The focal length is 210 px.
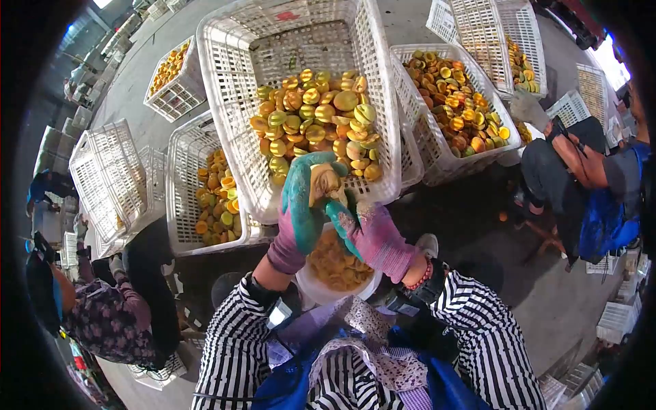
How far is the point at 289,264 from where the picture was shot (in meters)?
0.273

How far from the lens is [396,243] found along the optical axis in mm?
254

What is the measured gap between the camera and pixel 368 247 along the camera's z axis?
9.69 inches

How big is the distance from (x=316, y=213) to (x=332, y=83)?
0.450m

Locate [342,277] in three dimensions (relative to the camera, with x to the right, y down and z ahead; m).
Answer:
(0.016, 0.235, 0.677)

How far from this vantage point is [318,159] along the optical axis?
25.0 centimetres

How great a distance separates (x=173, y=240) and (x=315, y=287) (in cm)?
54.1

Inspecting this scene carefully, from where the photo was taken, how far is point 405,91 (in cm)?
66.0

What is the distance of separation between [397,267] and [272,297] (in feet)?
0.609

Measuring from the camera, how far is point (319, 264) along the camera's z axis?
2.268 feet

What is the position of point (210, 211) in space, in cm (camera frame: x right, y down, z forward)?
(-52.9, 1.7, 76.3)

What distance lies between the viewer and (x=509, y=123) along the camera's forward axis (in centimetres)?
54.1

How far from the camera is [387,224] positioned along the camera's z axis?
0.263 meters

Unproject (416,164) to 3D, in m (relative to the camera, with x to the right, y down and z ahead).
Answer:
(0.217, -0.116, 0.542)

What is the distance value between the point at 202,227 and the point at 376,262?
80.1 cm

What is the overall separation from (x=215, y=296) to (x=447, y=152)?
69.1 centimetres

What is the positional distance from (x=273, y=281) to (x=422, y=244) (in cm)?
60.6

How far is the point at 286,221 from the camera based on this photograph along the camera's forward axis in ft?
0.813
